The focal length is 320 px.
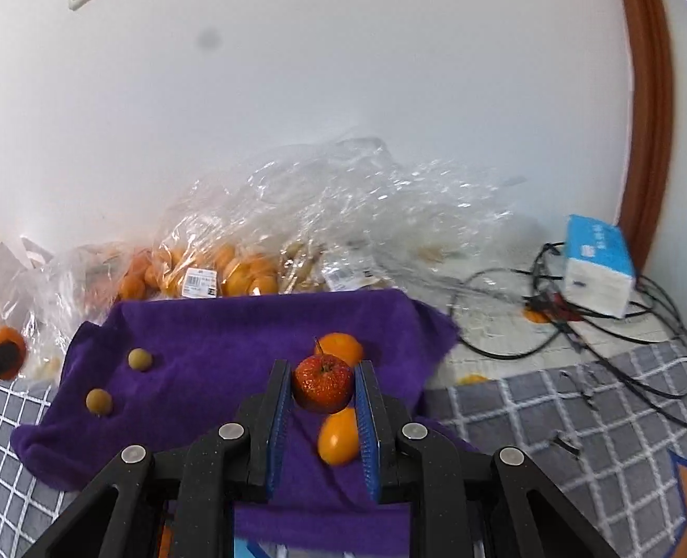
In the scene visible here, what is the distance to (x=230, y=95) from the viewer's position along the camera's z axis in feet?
1.106

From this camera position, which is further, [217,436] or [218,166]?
[218,166]

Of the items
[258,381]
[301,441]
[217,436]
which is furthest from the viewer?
[258,381]

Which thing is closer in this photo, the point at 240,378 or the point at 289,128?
the point at 240,378

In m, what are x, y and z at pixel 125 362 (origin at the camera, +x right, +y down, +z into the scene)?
(-0.232, 0.088, 0.279)

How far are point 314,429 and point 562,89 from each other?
1.600 ft

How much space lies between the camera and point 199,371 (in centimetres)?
27.0

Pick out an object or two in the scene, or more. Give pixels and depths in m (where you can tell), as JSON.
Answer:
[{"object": "oval orange fruit", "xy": [338, 435], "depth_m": 0.189}, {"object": "stem", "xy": [318, 346]}, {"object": "grey checked covering", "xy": [577, 434], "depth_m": 0.174}]

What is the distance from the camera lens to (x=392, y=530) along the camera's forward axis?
0.430 feet

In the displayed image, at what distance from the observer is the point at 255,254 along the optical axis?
0.376 meters

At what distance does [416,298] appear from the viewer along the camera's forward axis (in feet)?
1.051

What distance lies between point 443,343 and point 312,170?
244 mm

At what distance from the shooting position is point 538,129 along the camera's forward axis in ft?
1.103

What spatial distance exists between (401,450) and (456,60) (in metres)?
0.400

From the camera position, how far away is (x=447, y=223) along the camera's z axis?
0.341 m

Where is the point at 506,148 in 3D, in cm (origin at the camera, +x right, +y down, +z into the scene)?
(21.4, -17.0, 35.7)

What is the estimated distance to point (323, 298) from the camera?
0.300 meters
